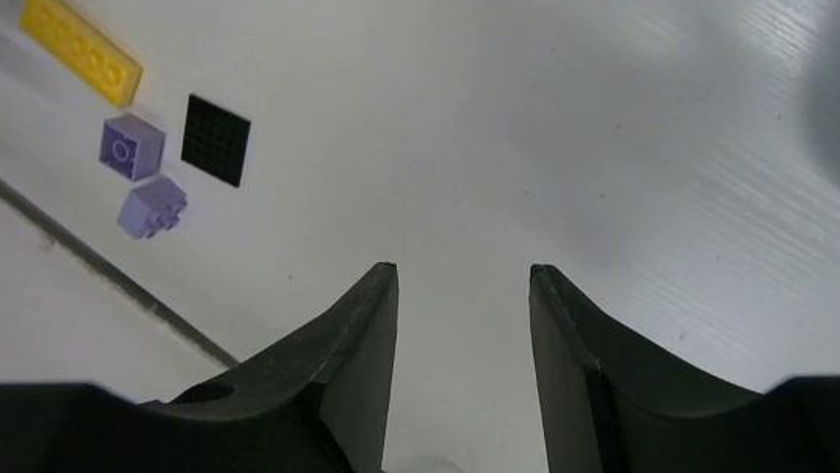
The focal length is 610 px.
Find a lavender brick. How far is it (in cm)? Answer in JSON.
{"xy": [132, 145], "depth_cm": 40.0}
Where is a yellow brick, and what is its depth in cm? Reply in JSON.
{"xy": [50, 22], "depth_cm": 40.4}
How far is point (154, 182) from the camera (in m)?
0.412
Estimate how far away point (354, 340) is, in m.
0.096
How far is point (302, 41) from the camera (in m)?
0.354
